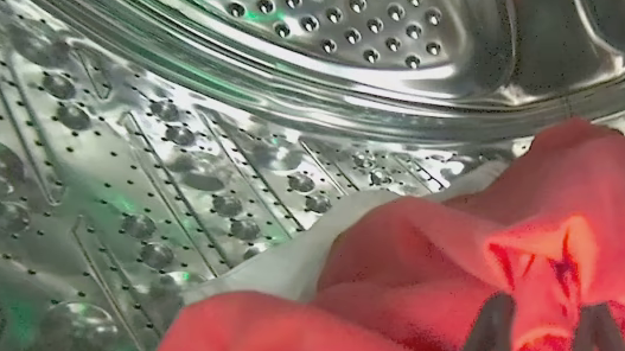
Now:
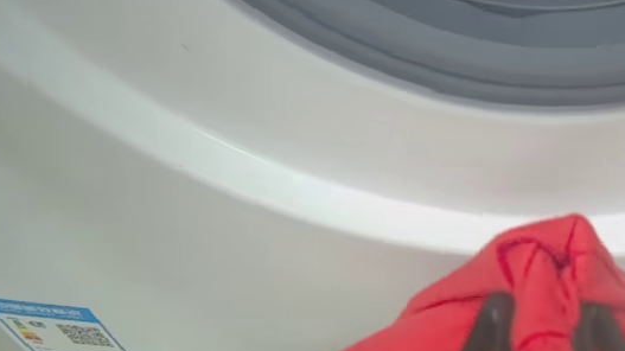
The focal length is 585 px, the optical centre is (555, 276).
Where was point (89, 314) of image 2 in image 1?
out of view
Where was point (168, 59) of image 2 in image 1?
out of view
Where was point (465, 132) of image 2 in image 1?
out of view
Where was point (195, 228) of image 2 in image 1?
out of view
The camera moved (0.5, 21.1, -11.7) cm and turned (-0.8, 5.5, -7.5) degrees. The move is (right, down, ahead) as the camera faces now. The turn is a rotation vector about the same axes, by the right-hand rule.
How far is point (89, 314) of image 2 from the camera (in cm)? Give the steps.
Same point in image 1: out of view, so can't triangulate
Estimated depth ≈ 35.1 cm
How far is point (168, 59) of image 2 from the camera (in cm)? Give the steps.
Same point in image 1: out of view, so can't triangulate
Estimated depth ≈ 23.7 cm
